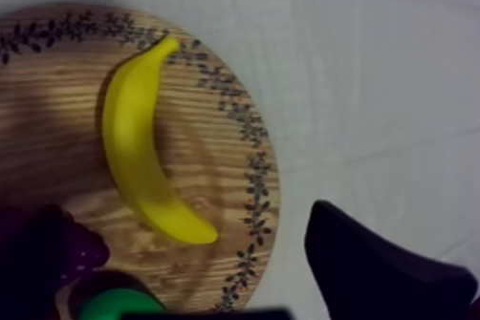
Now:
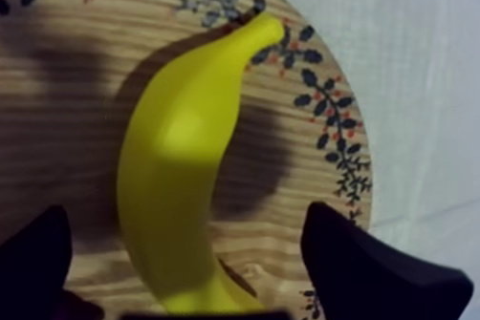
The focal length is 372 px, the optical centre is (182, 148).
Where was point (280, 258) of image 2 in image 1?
[217, 191]
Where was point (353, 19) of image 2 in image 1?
[229, 33]
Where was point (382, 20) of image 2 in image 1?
[250, 29]
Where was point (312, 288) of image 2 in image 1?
[249, 216]
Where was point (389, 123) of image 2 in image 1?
[273, 92]
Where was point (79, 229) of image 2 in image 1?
[84, 174]
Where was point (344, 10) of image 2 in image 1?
[221, 28]
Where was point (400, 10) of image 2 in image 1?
[263, 20]
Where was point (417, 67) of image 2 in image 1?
[286, 54]
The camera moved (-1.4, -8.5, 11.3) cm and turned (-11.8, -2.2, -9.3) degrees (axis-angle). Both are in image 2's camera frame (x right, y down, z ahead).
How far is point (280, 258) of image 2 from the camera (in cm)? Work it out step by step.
Same point in image 1: (217, 191)
Lens distortion: too large to triangulate
Estimated depth: about 19.4 cm
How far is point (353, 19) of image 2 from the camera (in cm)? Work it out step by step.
Same point in image 1: (229, 33)
Lens distortion: too large to triangulate
Estimated depth: about 16.4 cm
